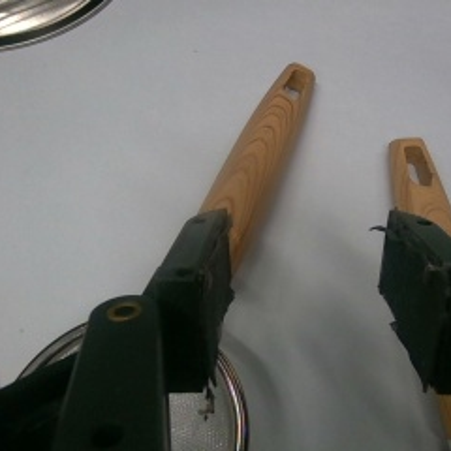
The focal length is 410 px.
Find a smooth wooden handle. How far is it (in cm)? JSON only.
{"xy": [241, 192], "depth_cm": 15.2}
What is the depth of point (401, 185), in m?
0.168
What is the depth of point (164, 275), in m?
0.075
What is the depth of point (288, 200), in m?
0.180
